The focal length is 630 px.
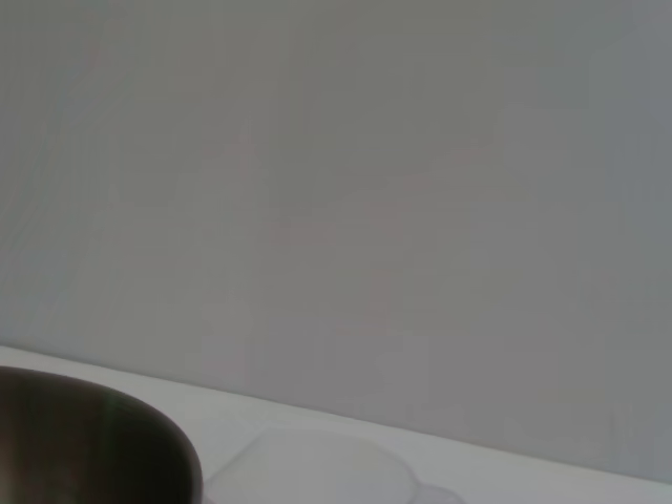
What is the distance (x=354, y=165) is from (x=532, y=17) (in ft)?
0.478

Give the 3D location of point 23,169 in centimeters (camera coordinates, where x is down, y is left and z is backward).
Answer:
(-7.0, 26.8, -53.8)

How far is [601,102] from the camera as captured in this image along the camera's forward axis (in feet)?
1.270

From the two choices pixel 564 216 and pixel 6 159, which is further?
pixel 6 159

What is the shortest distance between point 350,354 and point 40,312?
0.286m

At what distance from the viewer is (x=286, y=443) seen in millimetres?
448

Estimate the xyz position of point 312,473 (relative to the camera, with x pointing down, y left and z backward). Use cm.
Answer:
(14.2, 2.0, -41.4)

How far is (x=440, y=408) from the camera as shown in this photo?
461 millimetres

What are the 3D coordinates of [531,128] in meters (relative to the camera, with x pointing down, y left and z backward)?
(-0.079, -0.119, -0.403)

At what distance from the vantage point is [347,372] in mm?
479

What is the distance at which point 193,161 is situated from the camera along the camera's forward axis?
1.588ft

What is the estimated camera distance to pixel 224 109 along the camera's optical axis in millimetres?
467

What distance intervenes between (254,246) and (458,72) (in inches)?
7.62

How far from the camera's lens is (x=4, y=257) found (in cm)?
56.5

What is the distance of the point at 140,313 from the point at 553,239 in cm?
33.1

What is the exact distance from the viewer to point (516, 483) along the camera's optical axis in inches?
16.34

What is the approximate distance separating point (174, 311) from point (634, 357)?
0.341 meters

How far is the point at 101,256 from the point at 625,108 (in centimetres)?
40.6

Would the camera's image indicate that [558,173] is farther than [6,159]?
No

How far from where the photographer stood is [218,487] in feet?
1.289
